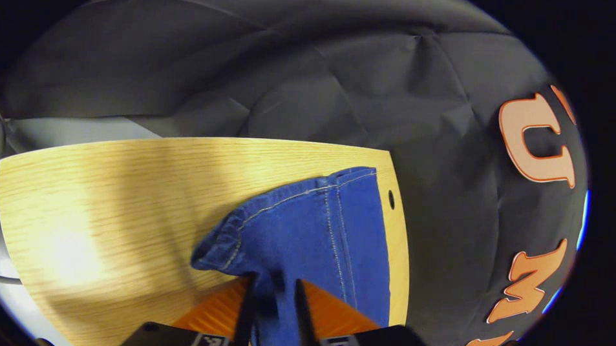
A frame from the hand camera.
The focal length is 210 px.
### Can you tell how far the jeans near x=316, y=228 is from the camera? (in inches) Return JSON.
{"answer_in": 8.2}

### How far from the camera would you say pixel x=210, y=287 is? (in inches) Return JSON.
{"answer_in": 4.2}

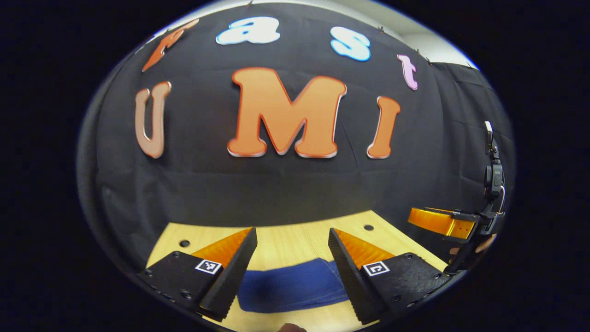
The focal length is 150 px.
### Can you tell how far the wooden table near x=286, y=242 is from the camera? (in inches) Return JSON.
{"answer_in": 22.5}

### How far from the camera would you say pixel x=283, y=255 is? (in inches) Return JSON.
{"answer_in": 19.6}

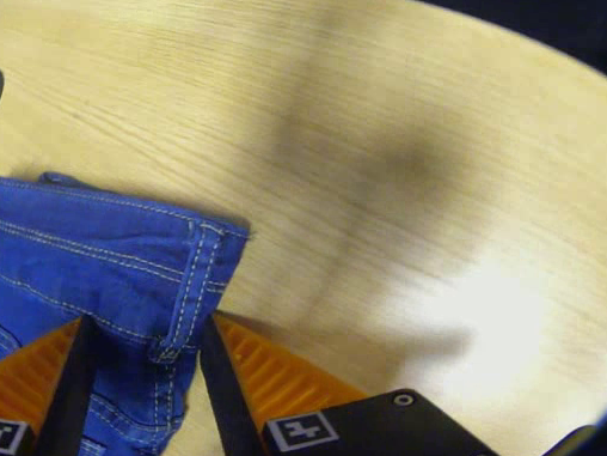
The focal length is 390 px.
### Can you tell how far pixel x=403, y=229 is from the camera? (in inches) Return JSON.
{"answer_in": 6.2}

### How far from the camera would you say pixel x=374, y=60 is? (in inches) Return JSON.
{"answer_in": 6.5}

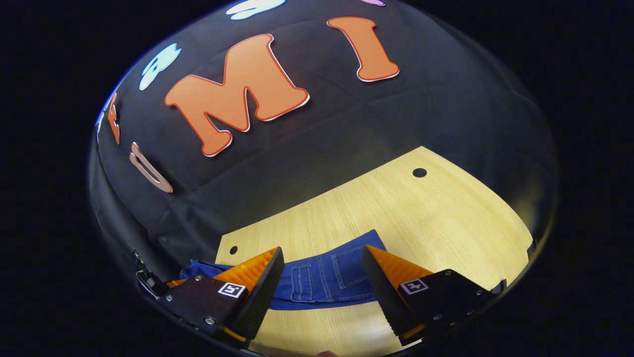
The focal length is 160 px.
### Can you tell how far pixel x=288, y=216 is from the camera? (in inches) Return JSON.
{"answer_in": 24.4}

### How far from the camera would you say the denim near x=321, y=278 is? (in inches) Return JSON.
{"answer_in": 12.6}

